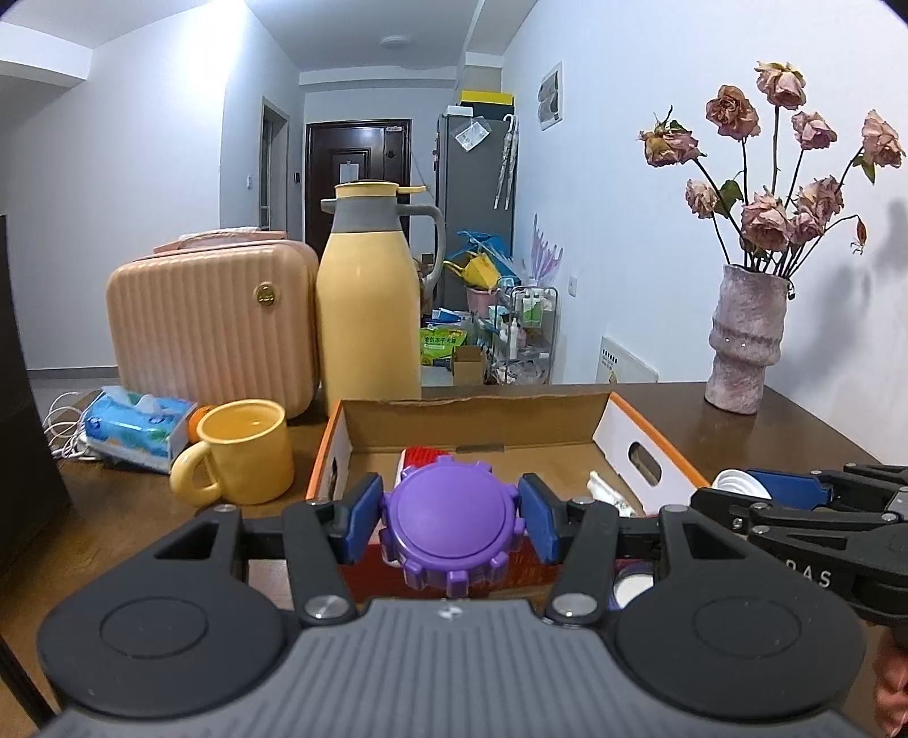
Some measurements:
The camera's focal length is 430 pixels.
quick check: the blue tissue pack or the pink ribbed case closer to cam? -> The blue tissue pack.
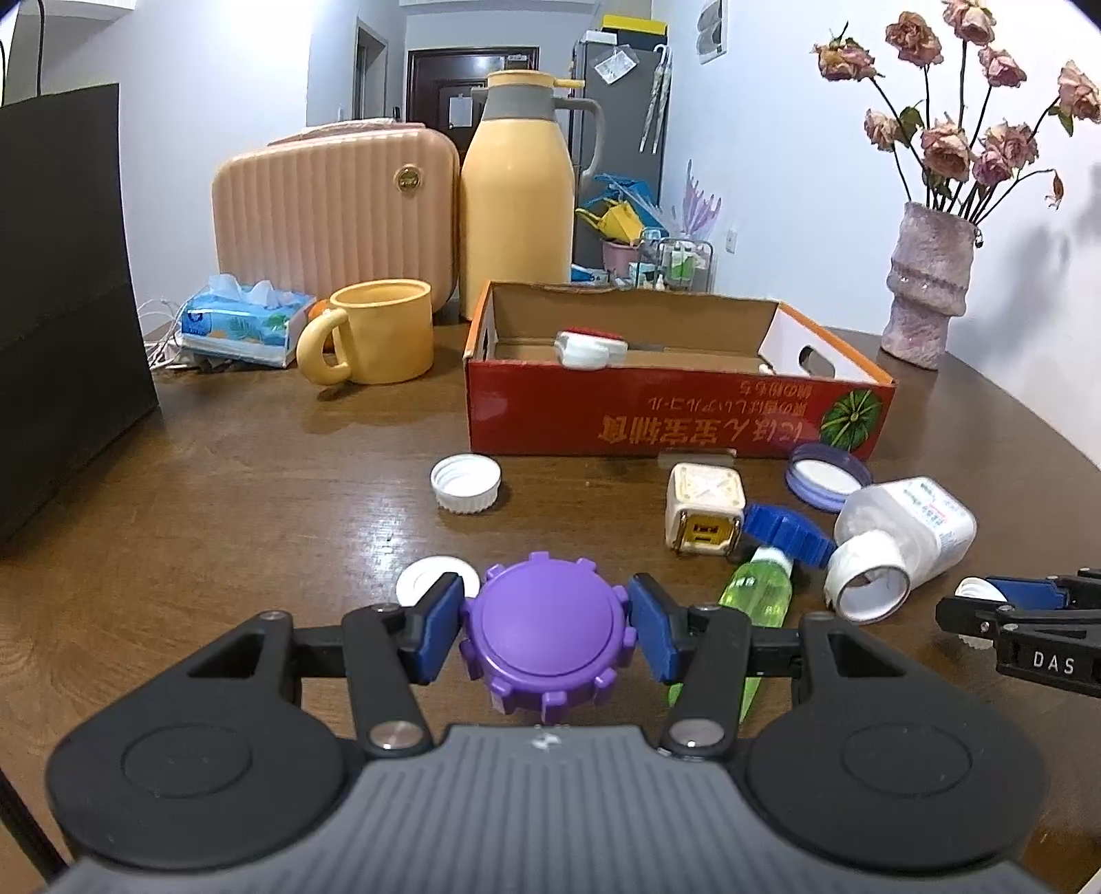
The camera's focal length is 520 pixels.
quick check: the purple cap at (548,635) or the cardboard box at (693,386) closer to cam? -> The purple cap.
